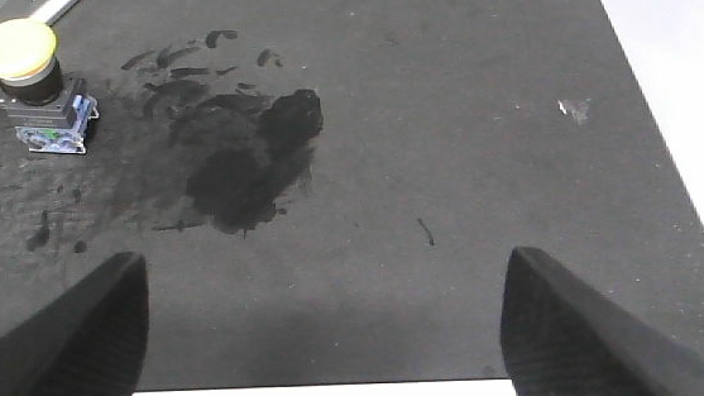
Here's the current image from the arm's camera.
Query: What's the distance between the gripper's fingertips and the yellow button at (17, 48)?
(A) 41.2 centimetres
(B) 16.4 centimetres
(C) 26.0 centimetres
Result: C
